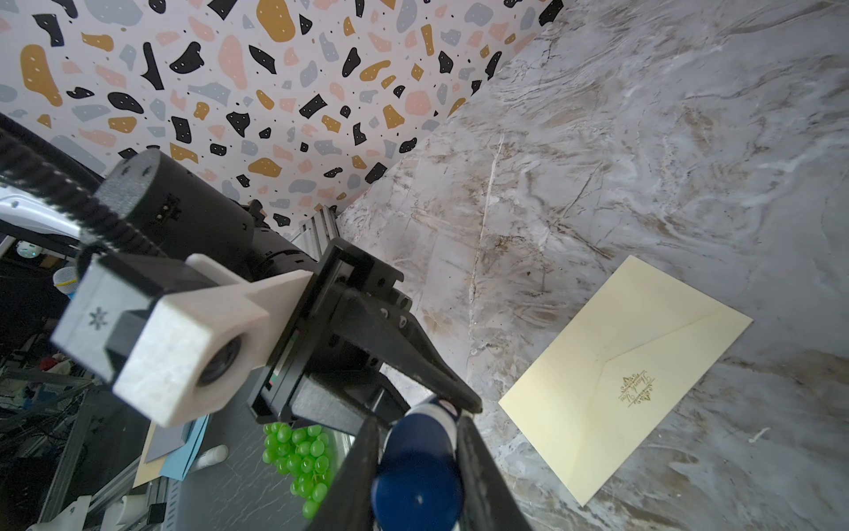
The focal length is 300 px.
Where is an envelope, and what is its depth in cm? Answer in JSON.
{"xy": [650, 332], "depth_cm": 30.1}
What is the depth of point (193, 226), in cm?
16.2
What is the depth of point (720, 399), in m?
0.257
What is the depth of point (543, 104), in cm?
50.9
